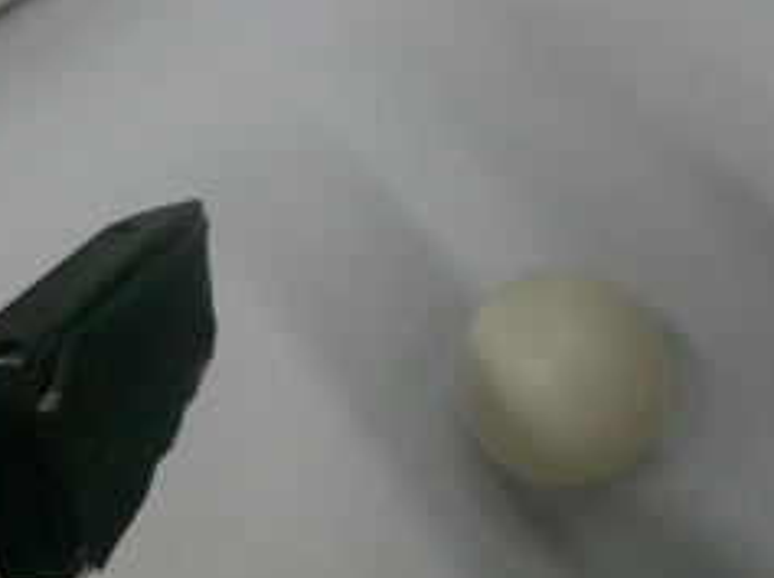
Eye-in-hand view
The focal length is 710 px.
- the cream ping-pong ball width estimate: 37 mm
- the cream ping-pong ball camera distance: 119 mm
